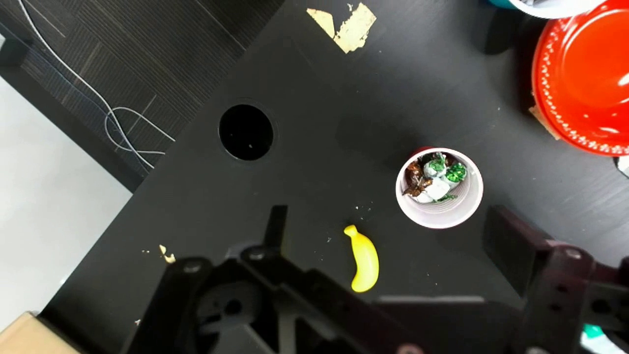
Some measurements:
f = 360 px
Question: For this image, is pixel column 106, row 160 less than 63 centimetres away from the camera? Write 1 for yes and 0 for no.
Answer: 0

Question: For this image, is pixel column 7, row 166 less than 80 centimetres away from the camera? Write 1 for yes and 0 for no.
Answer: 0

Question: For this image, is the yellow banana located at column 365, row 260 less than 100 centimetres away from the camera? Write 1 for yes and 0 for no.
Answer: 1

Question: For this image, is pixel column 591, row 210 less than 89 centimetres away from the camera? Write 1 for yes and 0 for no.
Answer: 1

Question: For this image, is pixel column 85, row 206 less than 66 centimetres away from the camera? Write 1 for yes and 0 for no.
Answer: 0

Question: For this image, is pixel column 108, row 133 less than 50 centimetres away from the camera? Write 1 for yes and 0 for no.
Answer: 0

